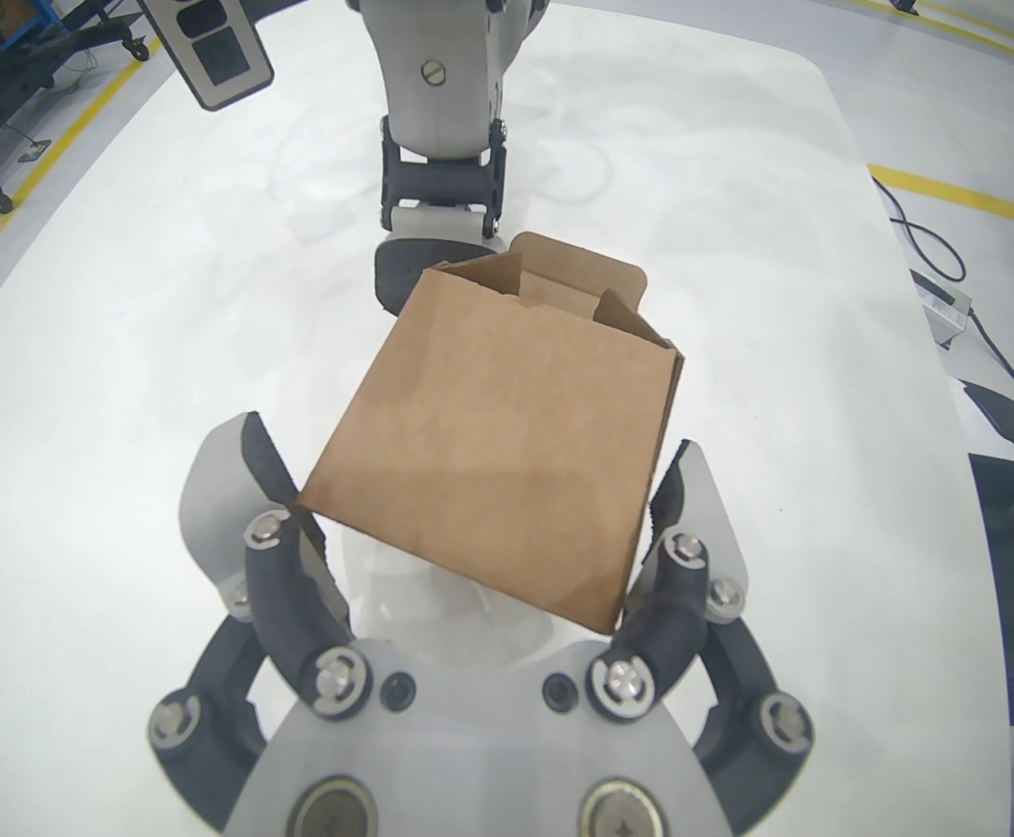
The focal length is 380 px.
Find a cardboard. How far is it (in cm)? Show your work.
Position in the image: (494, 445)
Edges: (380, 350), (654, 465)
Size in the image = √((654 - 380)² + (465 - 350)²) = 297 px
Actual size ≈ 8.3 cm
Distance = focal length · actual size / size in the image = 380 · 8.3 / 297 = 10.6 cm
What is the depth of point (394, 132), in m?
0.138
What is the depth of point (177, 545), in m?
0.163
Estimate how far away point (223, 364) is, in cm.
19.7
